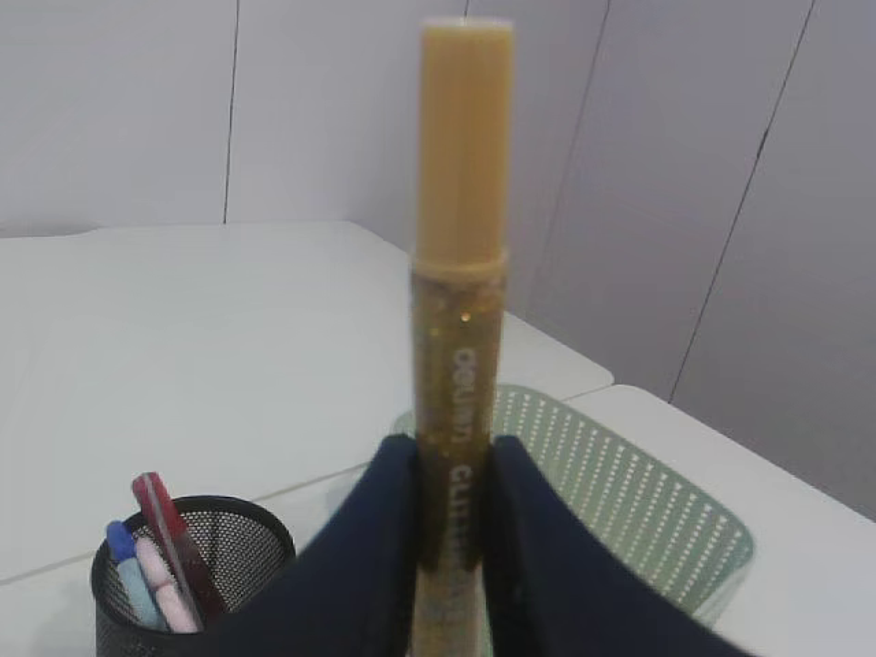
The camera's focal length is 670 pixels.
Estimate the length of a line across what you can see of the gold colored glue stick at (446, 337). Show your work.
Actual size ≈ 1.3 cm
Edge pixels: (412, 336), (499, 339)
Size in the image = √((499 − 412)² + (339 − 336)²) = 87 px
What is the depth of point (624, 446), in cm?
47.0
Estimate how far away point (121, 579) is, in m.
0.281
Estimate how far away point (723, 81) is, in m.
1.184
